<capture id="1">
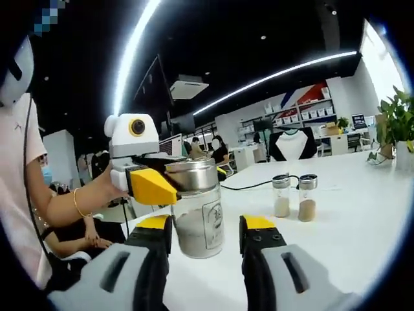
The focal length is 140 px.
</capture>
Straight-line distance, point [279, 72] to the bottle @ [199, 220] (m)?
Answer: About 3.98 m apart.
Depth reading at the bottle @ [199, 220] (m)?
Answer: Roughly 0.09 m from the viewpoint.
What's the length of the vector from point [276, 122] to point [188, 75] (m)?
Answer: It's about 3.72 m.
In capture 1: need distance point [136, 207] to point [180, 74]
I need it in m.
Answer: ~2.80 m
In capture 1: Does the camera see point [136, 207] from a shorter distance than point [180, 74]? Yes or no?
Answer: yes
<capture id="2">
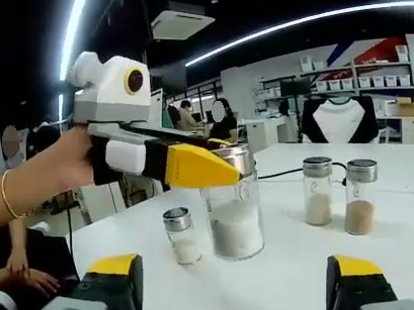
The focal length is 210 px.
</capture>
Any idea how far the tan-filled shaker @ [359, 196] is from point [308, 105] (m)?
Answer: About 1.07 m.
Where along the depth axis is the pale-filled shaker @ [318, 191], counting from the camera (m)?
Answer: 0.33 m from the camera.
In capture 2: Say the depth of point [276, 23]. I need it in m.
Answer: Maybe 3.41 m.
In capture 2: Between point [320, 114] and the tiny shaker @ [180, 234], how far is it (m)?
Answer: Roughly 1.15 m in a straight line.
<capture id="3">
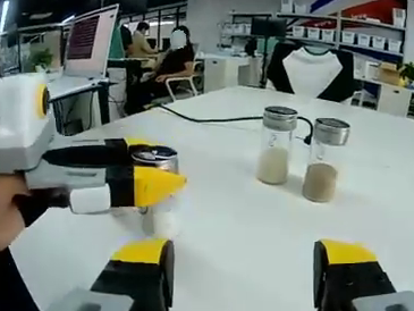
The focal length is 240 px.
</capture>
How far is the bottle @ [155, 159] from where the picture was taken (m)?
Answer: 0.20 m.
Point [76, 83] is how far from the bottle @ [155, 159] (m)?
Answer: My estimate is 0.64 m.
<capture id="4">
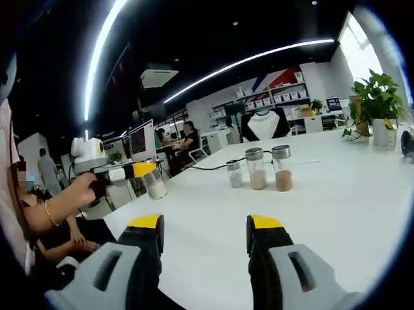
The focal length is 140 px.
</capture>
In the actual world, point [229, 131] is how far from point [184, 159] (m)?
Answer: About 2.18 m.
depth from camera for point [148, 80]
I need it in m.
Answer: Roughly 2.80 m.
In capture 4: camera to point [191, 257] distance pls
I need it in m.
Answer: Depth: 0.21 m.
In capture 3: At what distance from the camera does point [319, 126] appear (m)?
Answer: Somewhere near 0.31 m.
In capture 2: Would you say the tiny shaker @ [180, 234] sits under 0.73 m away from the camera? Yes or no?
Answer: yes
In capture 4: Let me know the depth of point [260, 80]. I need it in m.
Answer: Maybe 4.51 m.
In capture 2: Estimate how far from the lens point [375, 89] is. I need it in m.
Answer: Looks like 3.38 m.
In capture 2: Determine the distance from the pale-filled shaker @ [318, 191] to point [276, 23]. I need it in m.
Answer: About 4.20 m apart.
